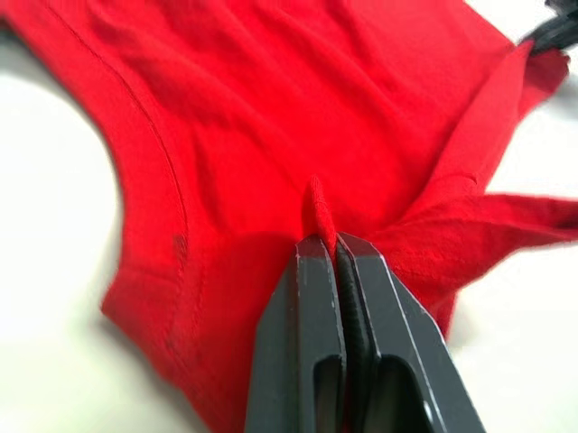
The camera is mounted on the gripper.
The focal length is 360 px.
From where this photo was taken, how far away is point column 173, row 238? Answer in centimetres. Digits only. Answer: 10.8
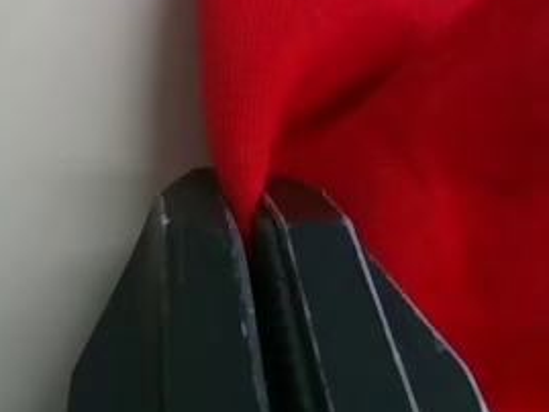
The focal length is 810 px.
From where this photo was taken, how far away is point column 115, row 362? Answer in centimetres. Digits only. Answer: 6.3
